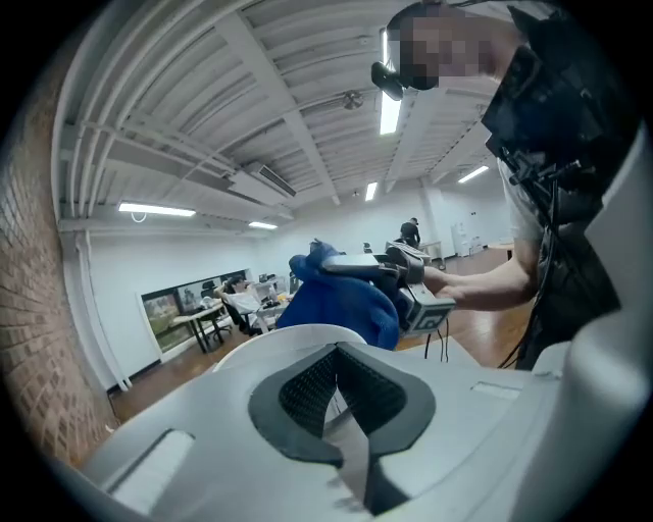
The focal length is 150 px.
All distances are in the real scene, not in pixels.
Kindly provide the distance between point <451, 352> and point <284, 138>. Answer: I'd say 2833 millimeters.
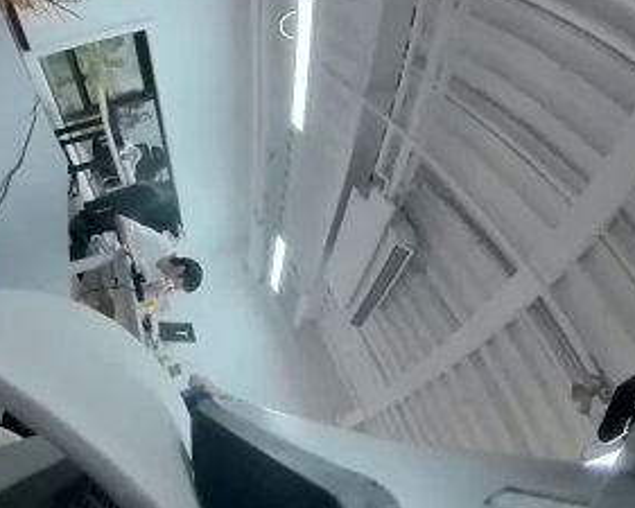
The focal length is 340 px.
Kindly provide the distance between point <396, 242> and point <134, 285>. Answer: I'd say 2003 millimeters.
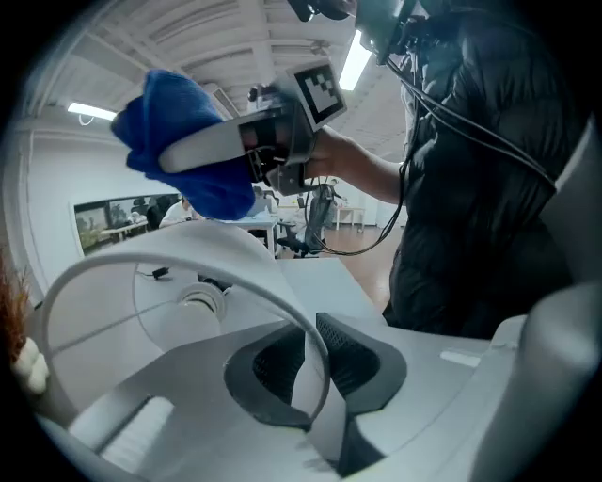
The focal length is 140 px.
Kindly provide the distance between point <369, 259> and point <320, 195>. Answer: I'd say 1504 millimeters.
